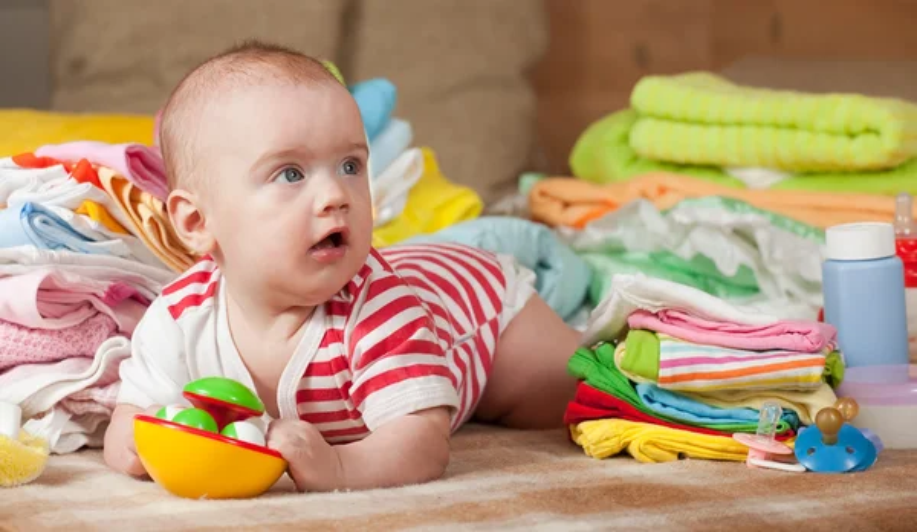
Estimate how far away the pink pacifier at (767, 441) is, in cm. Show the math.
Opposite edges: (767, 403), (794, 472)
Real span ≈ 4.6 cm
Apparent span = √((794 - 767)² + (472 - 403)²) = 74 px
Focal length ≈ 2700 px
Depth = focal length · real span / apparent span = 2700 · 4.6 / 74 = 167.8 cm
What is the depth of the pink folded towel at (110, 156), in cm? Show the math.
Opposite edges: (38, 148), (167, 195)
Real span ≈ 9.8 cm
Apparent span = √((167 - 38)² + (195 - 148)²) = 137 px
Depth = focal length · real span / apparent span = 2700 · 9.8 / 137 = 193.1 cm
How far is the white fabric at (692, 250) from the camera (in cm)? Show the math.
Opposite edges: (565, 239), (823, 254)
Real span ≈ 19.5 cm
Apparent span = √((823 - 565)² + (254 - 239)²) = 258 px
Depth = focal length · real span / apparent span = 2700 · 19.5 / 258 = 204.1 cm
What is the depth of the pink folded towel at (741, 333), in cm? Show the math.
Opposite edges: (627, 322), (835, 341)
Real span ≈ 13.2 cm
Apparent span = √((835 - 627)² + (341 - 322)²) = 209 px
Depth = focal length · real span / apparent span = 2700 · 13.2 / 209 = 170.5 cm
